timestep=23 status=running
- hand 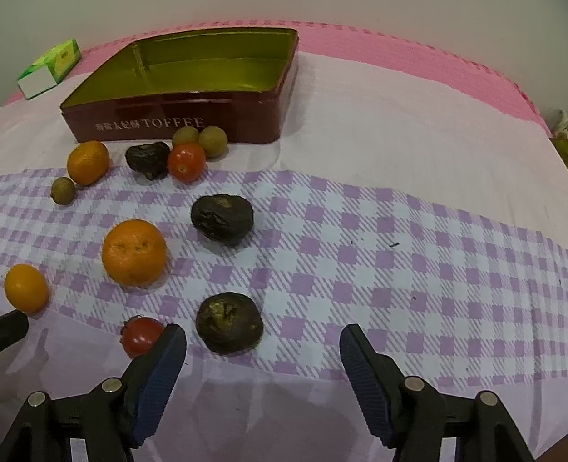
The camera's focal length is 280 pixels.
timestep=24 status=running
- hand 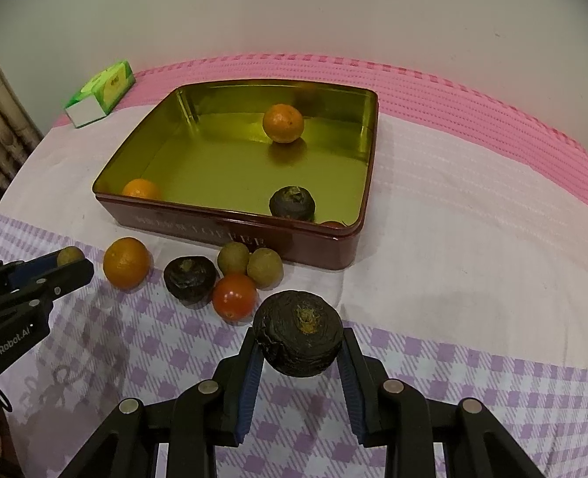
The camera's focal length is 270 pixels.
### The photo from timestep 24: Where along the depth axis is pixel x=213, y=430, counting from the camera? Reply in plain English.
Approximately 60mm.

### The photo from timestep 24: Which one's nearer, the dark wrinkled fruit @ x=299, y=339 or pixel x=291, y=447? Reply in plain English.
Looks like the dark wrinkled fruit @ x=299, y=339.

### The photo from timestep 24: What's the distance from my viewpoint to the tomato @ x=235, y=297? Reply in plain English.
Approximately 162mm.

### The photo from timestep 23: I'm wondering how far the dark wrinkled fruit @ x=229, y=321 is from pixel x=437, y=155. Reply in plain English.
Roughly 236mm in a straight line.

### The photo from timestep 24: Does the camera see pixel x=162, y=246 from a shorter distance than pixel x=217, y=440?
no

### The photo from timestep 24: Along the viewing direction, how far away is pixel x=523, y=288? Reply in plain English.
Approximately 171mm.

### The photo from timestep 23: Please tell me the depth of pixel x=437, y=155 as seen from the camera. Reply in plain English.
235mm, roughly.

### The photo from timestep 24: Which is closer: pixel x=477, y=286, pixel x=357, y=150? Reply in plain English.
The closer one is pixel x=477, y=286.

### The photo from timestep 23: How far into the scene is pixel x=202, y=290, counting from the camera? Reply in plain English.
Looks like 161mm.

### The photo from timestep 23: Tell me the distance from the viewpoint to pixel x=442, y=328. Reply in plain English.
Depth: 152mm.

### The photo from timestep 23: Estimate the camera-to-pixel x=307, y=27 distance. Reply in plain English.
Maybe 400mm.

